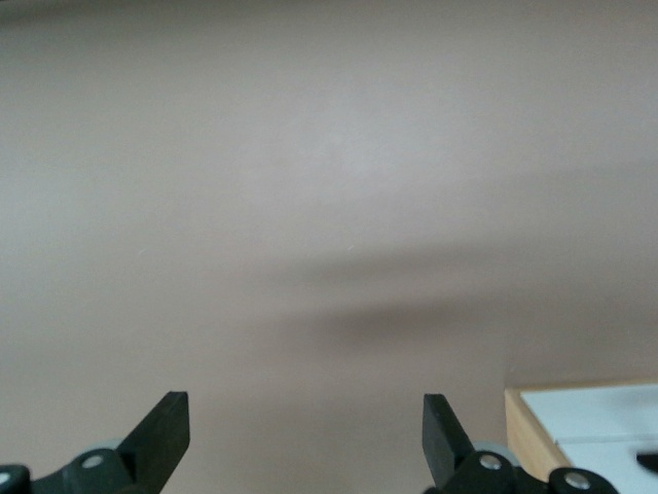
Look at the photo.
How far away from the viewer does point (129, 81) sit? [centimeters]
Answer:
48.4 cm
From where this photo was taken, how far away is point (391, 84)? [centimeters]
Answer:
45.8 cm
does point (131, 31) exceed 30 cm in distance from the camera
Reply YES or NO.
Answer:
YES
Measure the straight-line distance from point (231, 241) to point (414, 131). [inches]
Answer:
10.3 in
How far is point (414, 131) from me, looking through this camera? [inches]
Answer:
18.3 in
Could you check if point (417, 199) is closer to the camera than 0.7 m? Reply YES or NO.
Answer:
YES
